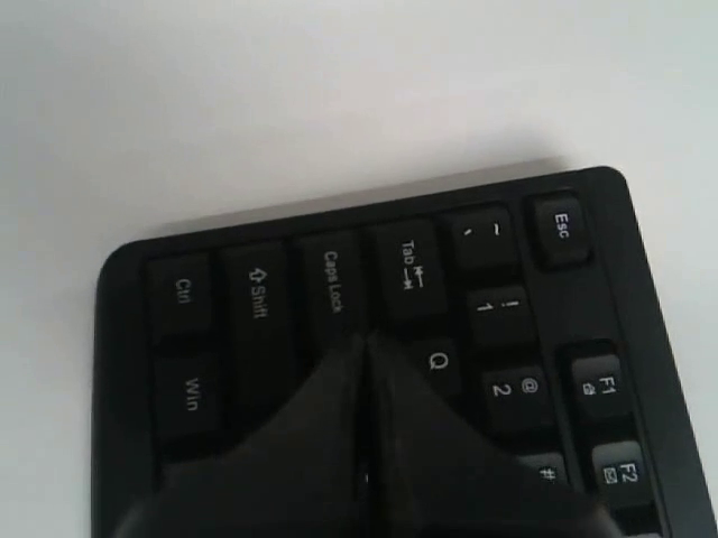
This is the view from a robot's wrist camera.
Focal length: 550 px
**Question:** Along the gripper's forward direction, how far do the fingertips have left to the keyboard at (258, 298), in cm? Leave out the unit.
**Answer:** 2.4

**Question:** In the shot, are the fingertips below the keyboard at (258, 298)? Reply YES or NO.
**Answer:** YES

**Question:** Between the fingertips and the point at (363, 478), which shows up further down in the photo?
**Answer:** the point at (363, 478)

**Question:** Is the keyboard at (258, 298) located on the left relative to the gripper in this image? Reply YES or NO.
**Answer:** YES

